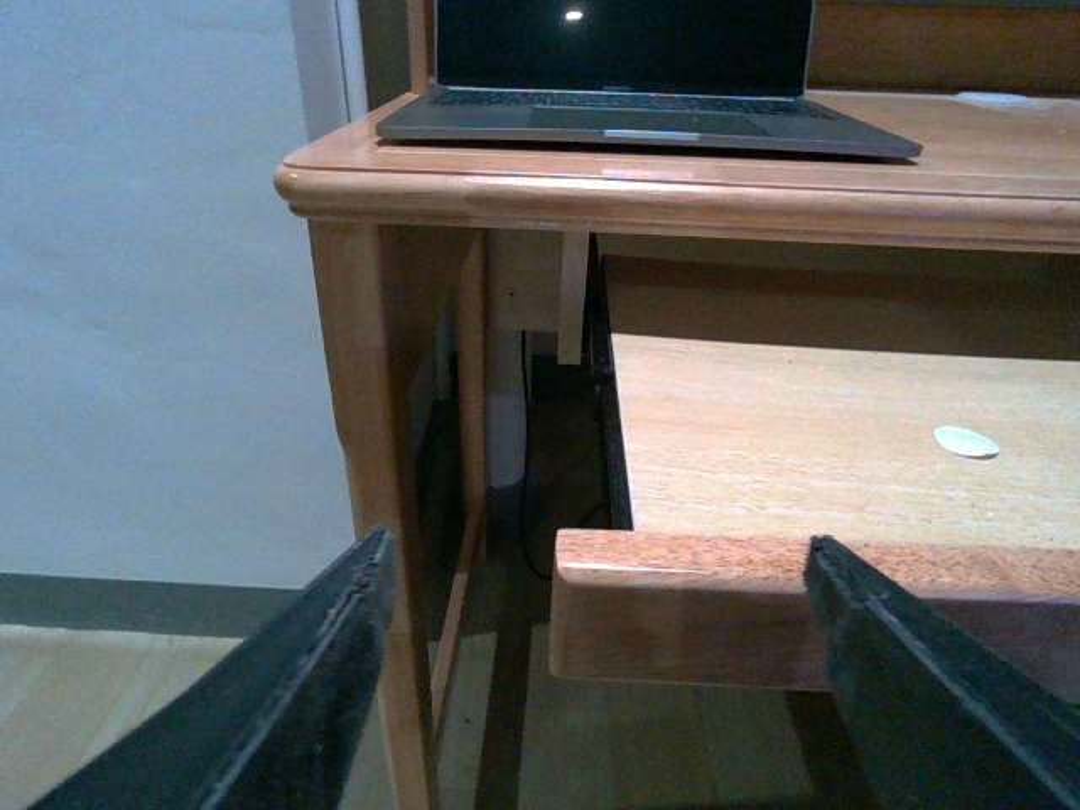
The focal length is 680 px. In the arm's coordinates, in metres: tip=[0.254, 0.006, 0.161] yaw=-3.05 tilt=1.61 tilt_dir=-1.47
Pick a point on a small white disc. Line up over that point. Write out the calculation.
Small white disc: at (966, 442)
Where the gripper would land: below the picture
Offset right in the picture ≈ 0.169 m
Offset up in the picture ≈ 0.158 m
Picture right, in the arm's axes = (cos(yaw), sin(yaw)) = (cos(-3.05), sin(-3.05)) = (-0.996, -0.091)
Picture up, in the arm's axes = (-sin(yaw), cos(yaw)) = (0.091, -0.996)
Move = offset right × picture right + offset up × picture up = 0.169 × (-0.996, -0.091) + 0.158 × (0.091, -0.996) = (-0.154, -0.173) m
Goal = tip + move = (0.254, 0.006) + (-0.154, -0.173) = (0.100, -0.167) m
Distance to move = √((-0.154)² + (-0.173)²) = 0.232 m
Already lined up (within 0.02 m)? 0.232 ≥ 0.02, so no
